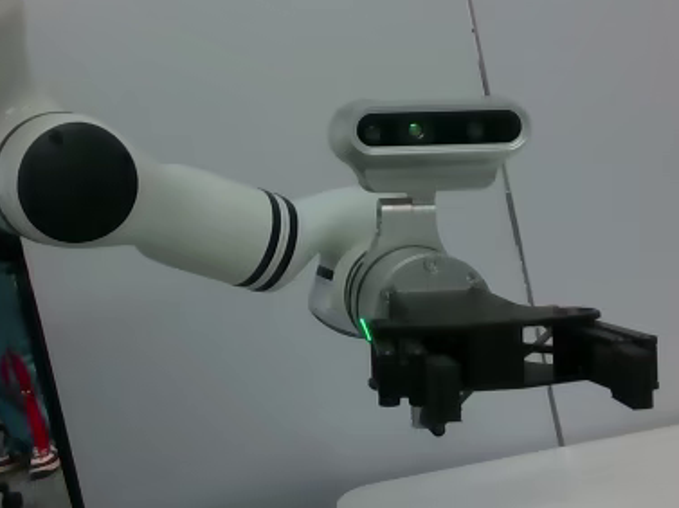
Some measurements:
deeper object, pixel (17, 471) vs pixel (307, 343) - pixel (17, 471)
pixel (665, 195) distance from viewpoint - 90cm
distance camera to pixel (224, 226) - 58cm
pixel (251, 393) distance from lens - 94cm
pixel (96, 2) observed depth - 88cm
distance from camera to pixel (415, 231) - 58cm
